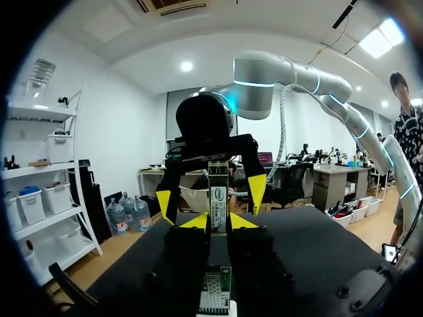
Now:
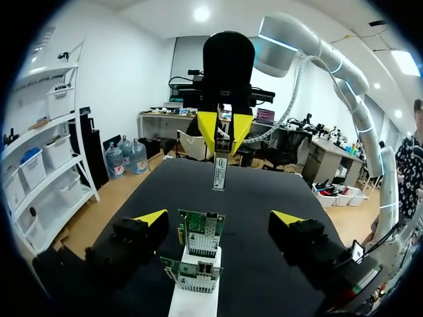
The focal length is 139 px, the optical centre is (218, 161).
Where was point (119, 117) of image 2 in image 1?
[120, 174]
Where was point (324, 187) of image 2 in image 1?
[337, 209]
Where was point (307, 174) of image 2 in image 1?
[317, 203]
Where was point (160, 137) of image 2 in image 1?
hidden
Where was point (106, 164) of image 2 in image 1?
[108, 220]
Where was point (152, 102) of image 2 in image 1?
[150, 160]
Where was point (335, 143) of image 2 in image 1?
[336, 163]
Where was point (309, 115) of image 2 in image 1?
[305, 145]
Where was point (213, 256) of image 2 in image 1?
[226, 313]
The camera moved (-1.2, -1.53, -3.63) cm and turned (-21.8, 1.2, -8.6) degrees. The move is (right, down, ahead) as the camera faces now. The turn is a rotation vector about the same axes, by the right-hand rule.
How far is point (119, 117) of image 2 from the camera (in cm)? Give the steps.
Same point in image 1: (120, 174)
Lens distortion: too large to triangulate
Depth ≈ 183.2 cm
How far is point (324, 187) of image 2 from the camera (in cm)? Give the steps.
Same point in image 1: (337, 209)
Lens distortion: too large to triangulate
Depth ≈ 147.0 cm
